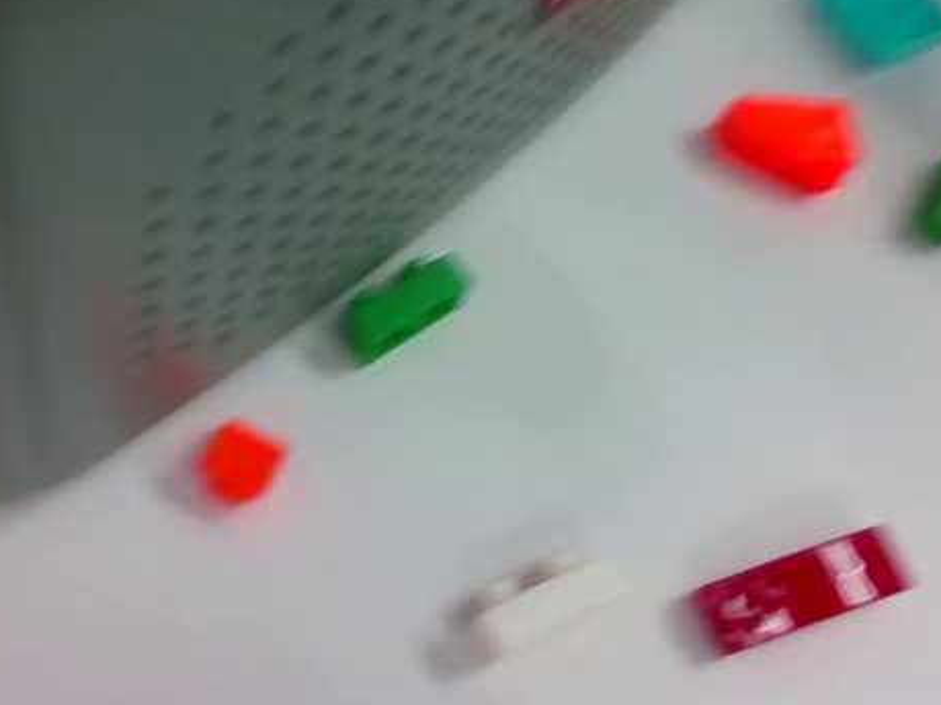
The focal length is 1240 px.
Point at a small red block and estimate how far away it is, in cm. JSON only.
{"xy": [240, 462], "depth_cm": 27.2}
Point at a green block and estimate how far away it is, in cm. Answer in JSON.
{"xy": [386, 316], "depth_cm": 29.4}
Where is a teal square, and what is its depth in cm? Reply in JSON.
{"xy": [882, 9], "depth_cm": 37.3}
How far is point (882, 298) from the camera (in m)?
0.334
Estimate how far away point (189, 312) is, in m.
0.229
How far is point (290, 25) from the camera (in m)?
0.164
